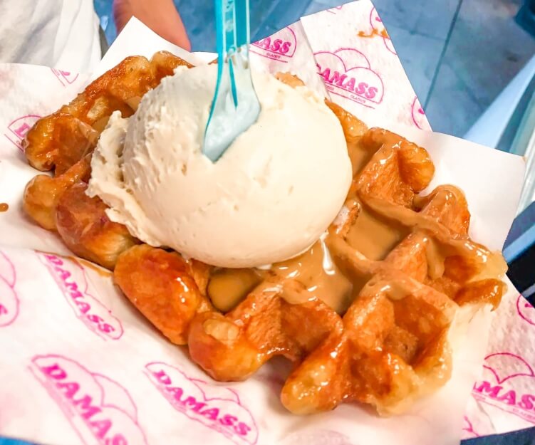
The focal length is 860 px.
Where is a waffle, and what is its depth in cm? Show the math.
Pixel: (291, 302)
Edge pixels: (34, 181), (494, 305)
Span in pixels = sqrt((494 - 34)^2 + (305 - 181)^2) = 476 px
True span: about 13.8 cm
Depth = focal length * true span / span in pixels = 860 * 13.8 / 476 = 24.9 cm
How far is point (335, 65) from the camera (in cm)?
31.9
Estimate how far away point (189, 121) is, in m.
0.233
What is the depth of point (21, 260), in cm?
22.7
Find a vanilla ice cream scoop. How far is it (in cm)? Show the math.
Pixel: (229, 189)
Edge pixels: (92, 167), (350, 178)
Span in pixels = sqrt((350 - 92)^2 + (178 - 167)^2) = 258 px
True span: about 7.1 cm
Depth = focal length * true span / span in pixels = 860 * 7.1 / 258 = 23.7 cm
